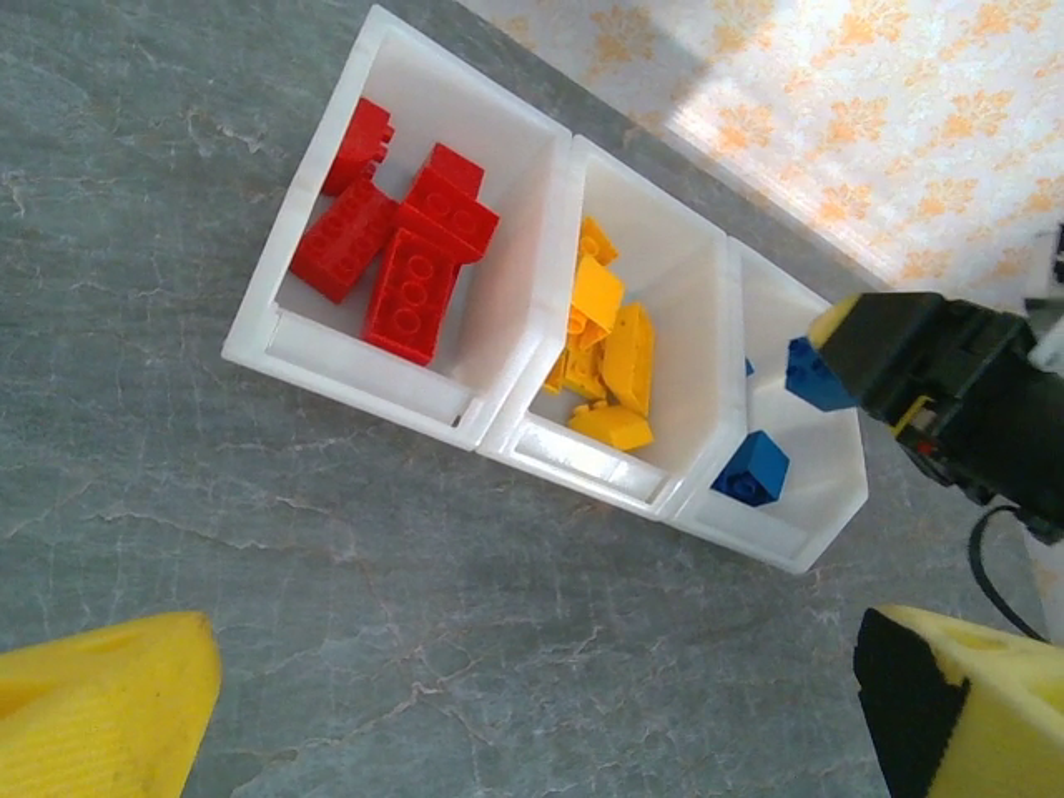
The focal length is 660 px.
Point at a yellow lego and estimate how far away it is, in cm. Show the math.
Location: (629, 344)
Opposite edges: (625, 407), (630, 305)
Size in pixels = √((630 - 625)² + (407 - 305)²) = 102 px
Real size ≈ 6.4 cm
Depth = focal length · real size / size in pixels = 660 · 6.4 / 102 = 41.4 cm
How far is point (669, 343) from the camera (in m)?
0.408
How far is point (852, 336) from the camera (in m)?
0.316
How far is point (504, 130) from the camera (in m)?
0.352
